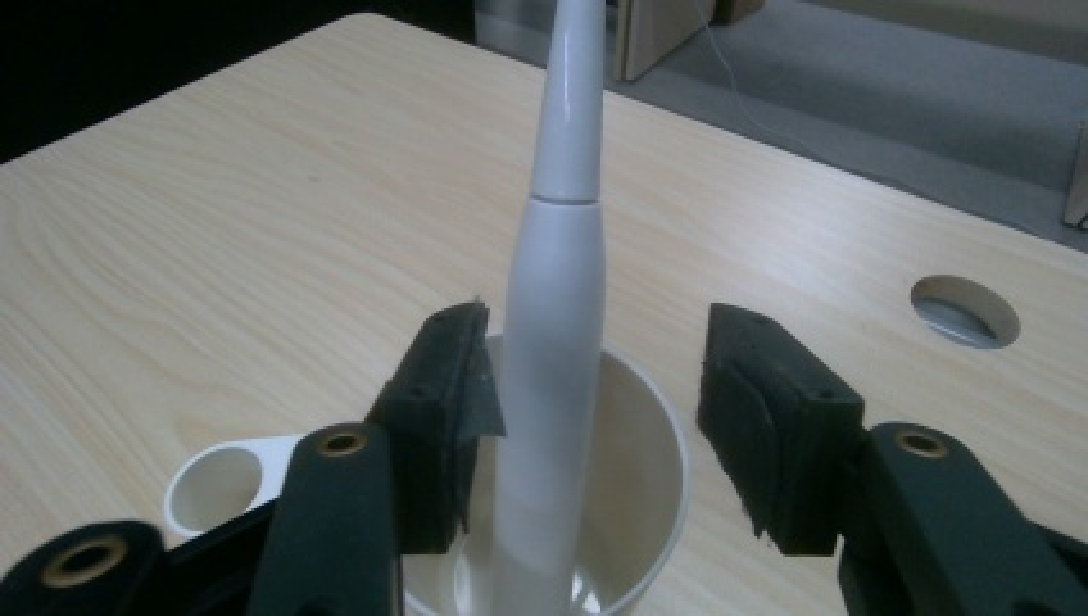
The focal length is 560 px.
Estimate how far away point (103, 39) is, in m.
0.788
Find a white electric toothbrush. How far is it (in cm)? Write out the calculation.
Location: (552, 327)
Edge pixels: (506, 303), (600, 313)
Size in the image = sqrt((600 - 506)^2 + (313 - 303)^2) = 95 px
Real size: about 2.2 cm
Distance = focal length * real size / size in the image = 560 * 2.2 / 95 = 13.0 cm
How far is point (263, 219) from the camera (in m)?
0.336
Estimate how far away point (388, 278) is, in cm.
30.5
